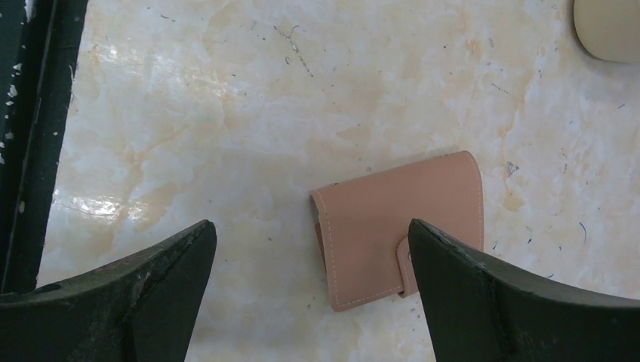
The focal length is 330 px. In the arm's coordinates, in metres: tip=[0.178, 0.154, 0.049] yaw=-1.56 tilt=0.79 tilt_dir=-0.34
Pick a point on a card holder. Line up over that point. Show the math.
Card holder: pixel (429, 190)
Going straight down, the gripper lands at: (289, 209)
Error right in the image ≈ 0.076 m
Error up in the image ≈ 0.011 m
Image right, in the arm's axes = (cos(yaw), sin(yaw)) = (cos(-1.56), sin(-1.56)) = (0.011, -1.000)
Image up, in the arm's axes = (-sin(yaw), cos(yaw)) = (1.000, 0.011)
Move = error right × image right + error up × image up = 0.076 × (0.011, -1.000) + 0.011 × (1.000, 0.011) = (0.012, -0.076) m
Target = tip + move = (0.178, 0.154) + (0.012, -0.076) = (0.190, 0.078) m
Distance to move = √(0.012² + (-0.076)²) = 0.077 m
Already lined up (within 0.02 m)? 0.077 ≥ 0.02, so no
